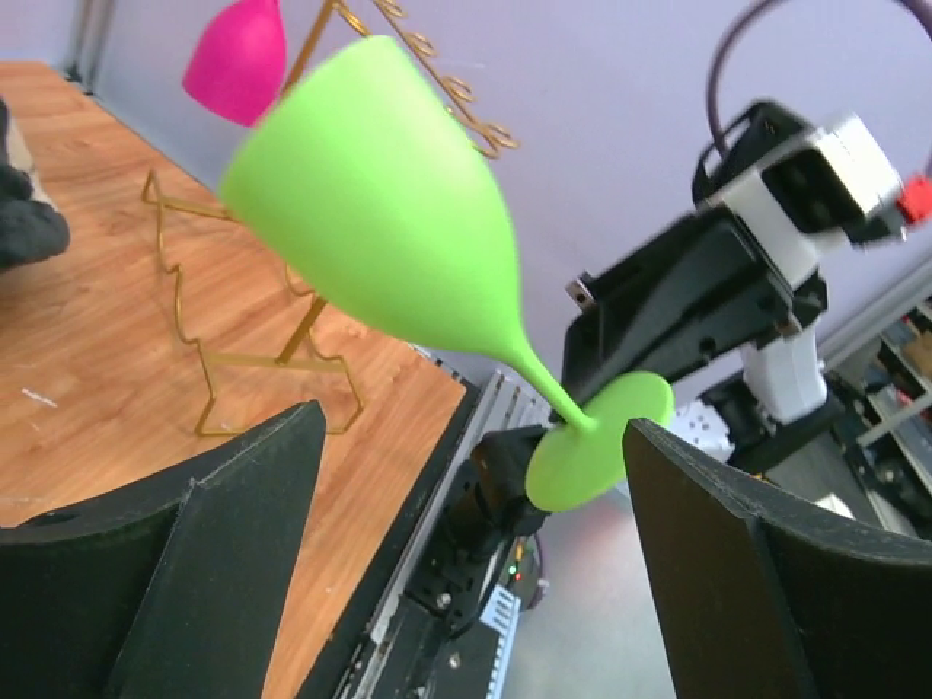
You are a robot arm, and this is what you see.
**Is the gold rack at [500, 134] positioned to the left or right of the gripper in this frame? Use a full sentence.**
The side of the gripper that the gold rack at [500, 134] is on is the right.

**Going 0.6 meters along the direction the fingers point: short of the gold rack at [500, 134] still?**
No.

